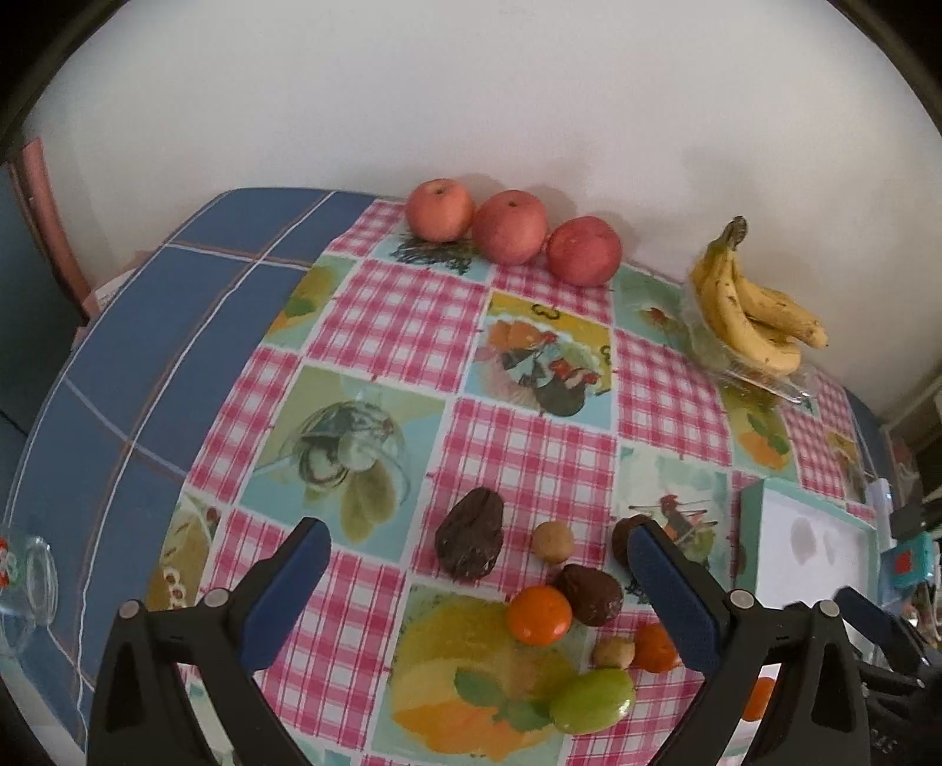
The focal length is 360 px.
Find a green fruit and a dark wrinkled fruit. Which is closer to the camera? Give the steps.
Green fruit: at (596, 700), depth ≈ 14.1 cm
Dark wrinkled fruit: at (469, 538), depth ≈ 18.2 cm
Compare the depths: 14.1 < 18.2
Answer: green fruit
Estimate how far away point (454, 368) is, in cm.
26.5
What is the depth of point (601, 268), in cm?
31.3
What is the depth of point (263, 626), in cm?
6.2
